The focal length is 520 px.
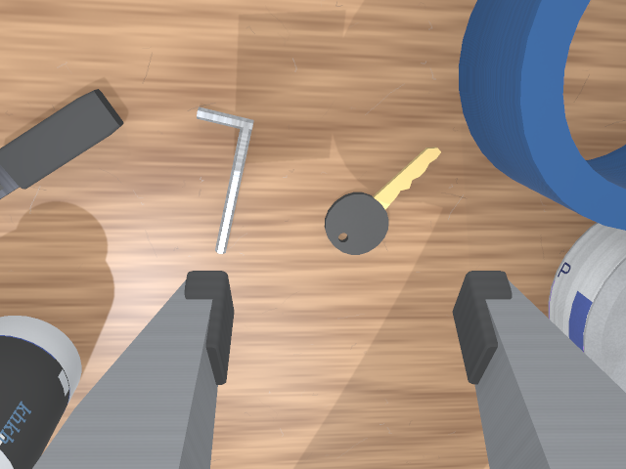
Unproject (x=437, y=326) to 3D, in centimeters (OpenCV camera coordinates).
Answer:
(5.5, 4.1, 22.8)

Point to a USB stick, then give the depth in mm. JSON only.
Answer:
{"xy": [57, 141], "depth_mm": 177}

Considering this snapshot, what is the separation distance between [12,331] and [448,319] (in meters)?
0.17

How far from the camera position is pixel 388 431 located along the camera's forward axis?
9.63 inches

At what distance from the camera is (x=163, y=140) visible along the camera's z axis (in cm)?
18.8

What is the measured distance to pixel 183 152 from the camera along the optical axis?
7.51 inches

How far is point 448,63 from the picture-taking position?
0.622 feet

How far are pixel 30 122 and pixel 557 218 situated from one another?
0.21m

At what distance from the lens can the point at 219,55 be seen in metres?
0.18

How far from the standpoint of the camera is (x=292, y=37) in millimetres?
181

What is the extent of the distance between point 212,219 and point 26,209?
68 millimetres

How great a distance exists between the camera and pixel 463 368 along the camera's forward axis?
0.777ft

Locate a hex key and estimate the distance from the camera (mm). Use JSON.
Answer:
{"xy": [236, 167], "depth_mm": 191}

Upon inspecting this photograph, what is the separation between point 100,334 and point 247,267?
2.64 inches

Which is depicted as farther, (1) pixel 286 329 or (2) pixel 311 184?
(1) pixel 286 329

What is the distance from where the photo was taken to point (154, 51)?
0.18 meters

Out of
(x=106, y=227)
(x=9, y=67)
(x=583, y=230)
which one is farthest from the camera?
(x=583, y=230)

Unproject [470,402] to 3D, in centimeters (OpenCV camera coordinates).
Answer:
(7.4, 7.9, 24.4)

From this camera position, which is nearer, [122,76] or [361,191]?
[122,76]
